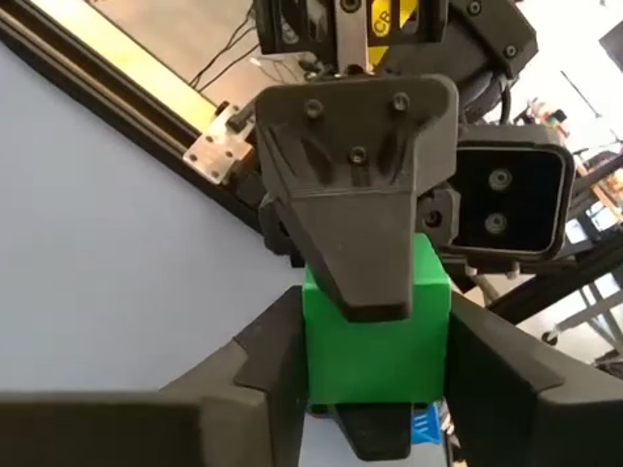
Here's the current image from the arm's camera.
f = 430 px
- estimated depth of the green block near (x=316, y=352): 9 cm.
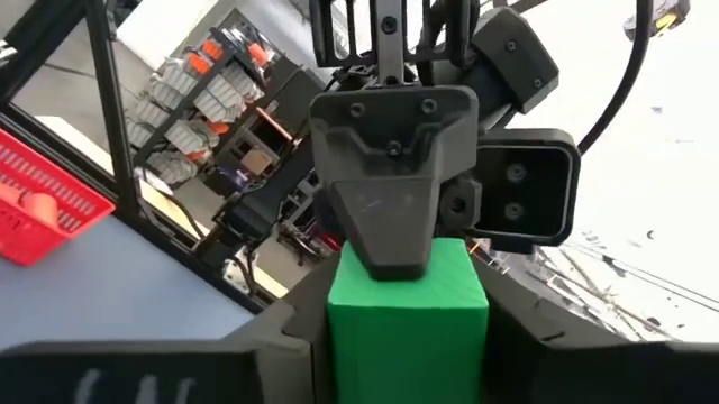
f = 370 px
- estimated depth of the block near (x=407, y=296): 7 cm.
